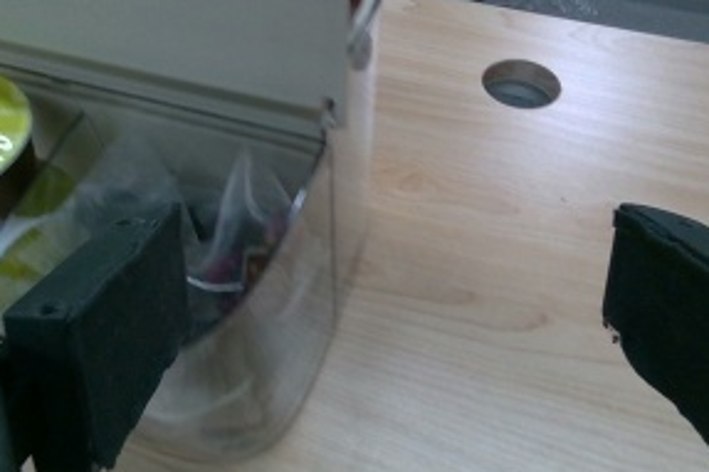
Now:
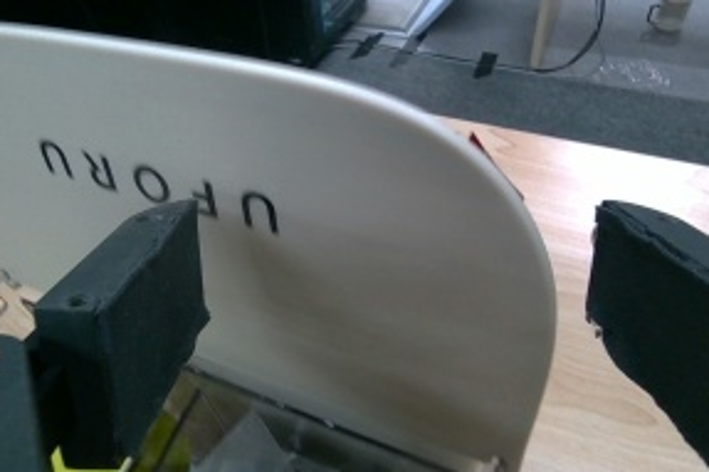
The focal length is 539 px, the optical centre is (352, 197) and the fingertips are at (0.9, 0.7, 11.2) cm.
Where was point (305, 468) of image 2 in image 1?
[186, 190]
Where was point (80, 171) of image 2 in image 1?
out of view
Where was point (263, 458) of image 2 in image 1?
[142, 180]
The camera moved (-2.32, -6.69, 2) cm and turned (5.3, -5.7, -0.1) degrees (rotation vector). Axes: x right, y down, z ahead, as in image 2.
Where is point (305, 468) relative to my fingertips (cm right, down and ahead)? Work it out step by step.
Same point in image 1: (186, 190)
Lens distortion: small
Corrected for the turn = (186, 190) rotated by (-5.3, 5.7, 0.1) degrees = (243, 239)
Disparity in y = 239 - 468 = -229 px
Pixels from centre = 239 - 197 = 42 px
Depth = (focal length * move down - pixels from centre * move ahead) / disparity = (539 * (-6.69) - 42 * 2) / (-229) = (-3605.91 - 84) / (-229) = -3689.91 / (-229) = 16.1 cm
Right of the camera = (x - centre x) * depth / focal length = (305 - 352) * 16.1 / 539 = -1.4 cm
Down from the camera = (y - centre y) * depth / focal length = (468 - 197) * 16.1 / 539 = 8.1 cm
From the fingertips = (right, down, depth) - fingertips = (-1.4, 8.1, 16.1) - (0.9, 0.7, 11.2) = (-2.3, 7.4, 4.9) cm
Between the fingers? no
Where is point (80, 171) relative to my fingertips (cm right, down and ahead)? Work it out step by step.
Same point in image 1: out of view, so can't triangulate
Depth: about 11.1 cm
Right of the camera = (x - centre x) * depth / focal length = (80 - 352) * 11.1 / 539 = -5.6 cm
Down from the camera = (y - centre y) * depth / focal length = (171 - 197) * 11.1 / 539 = -0.5 cm
From the fingertips = (right, down, depth) - fingertips = (-5.6, -0.5, 11.1) - (0.9, 0.7, 11.2) = (-6.5, -1.2, -0.1) cm
Between the fingers? no
